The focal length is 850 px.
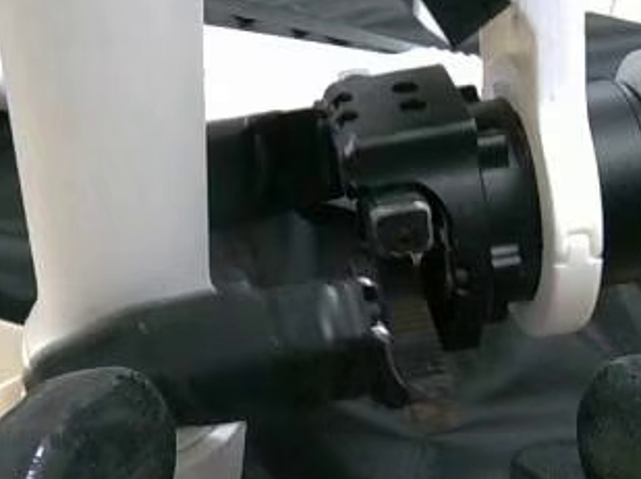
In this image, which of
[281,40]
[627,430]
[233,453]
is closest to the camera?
[627,430]

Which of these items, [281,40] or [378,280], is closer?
[378,280]

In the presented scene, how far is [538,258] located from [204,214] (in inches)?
2.84

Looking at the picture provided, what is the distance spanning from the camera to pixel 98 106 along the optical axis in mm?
157

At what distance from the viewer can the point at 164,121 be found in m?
0.166

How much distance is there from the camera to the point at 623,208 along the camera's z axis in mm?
184

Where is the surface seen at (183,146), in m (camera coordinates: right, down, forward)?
(-0.028, -0.018, 0.173)

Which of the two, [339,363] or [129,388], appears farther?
[339,363]

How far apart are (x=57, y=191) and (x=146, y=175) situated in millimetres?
18

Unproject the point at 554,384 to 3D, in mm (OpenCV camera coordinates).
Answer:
(79, 49, 284)

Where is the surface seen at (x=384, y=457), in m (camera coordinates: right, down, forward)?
(0.019, 0.067, 0.254)

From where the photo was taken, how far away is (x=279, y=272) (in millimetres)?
306

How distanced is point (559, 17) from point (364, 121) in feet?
0.139

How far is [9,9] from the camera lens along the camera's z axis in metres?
0.151

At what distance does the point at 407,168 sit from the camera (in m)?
0.172

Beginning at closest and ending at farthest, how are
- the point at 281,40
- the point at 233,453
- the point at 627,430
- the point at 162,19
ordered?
the point at 627,430, the point at 162,19, the point at 233,453, the point at 281,40

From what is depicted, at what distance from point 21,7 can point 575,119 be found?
0.105m

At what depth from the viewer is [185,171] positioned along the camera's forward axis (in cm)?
17.5

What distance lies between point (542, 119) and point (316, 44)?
0.212 meters

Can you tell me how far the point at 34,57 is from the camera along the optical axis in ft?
0.503

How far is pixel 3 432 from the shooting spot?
7.3 cm

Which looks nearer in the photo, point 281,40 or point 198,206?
point 198,206
